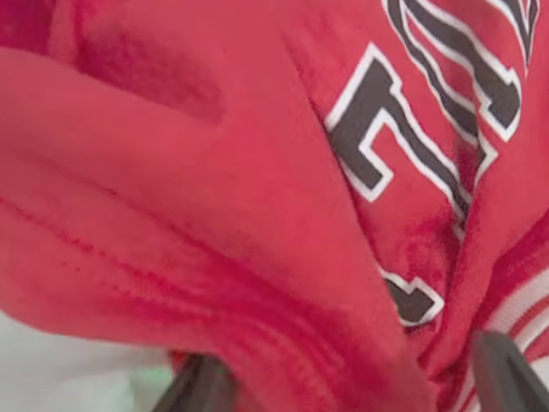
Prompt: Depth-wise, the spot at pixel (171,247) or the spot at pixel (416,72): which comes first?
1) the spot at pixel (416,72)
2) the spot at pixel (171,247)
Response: 2) the spot at pixel (171,247)

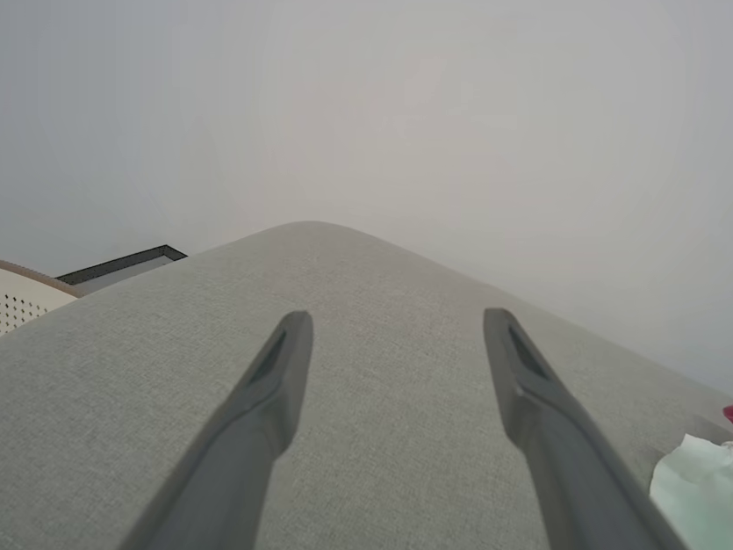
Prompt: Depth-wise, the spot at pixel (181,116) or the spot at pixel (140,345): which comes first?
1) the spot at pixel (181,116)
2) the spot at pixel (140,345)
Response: 2) the spot at pixel (140,345)

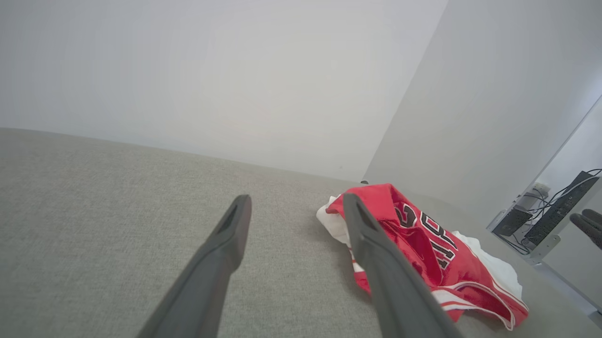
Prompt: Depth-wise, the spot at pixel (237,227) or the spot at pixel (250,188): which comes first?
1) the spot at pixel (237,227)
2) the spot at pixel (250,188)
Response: 1) the spot at pixel (237,227)

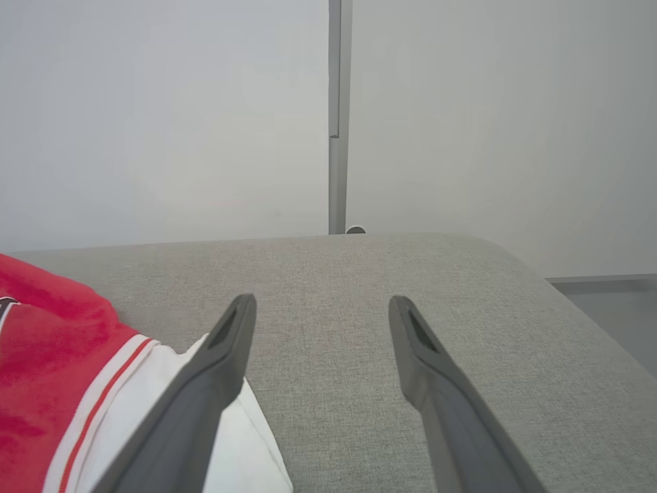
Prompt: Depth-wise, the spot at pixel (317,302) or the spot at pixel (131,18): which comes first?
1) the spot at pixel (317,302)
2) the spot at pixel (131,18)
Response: 1) the spot at pixel (317,302)

